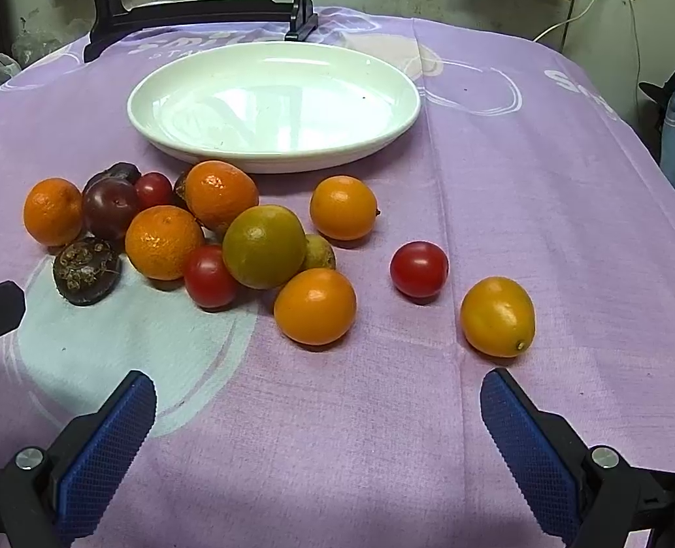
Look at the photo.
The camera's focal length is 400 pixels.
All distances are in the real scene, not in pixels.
Query: If I drew a straight line from the point at 288,469 to the point at 326,42, how long would it be?
Result: roughly 52.9 cm
Query: Range to the point at 249,477?
Result: roughly 14.8 cm
Query: Depth of the point at 615,355 from the viewer?
Result: roughly 18.7 cm
Query: Does the point at 288,469 lie beyond 9 cm of the camera?
Result: yep
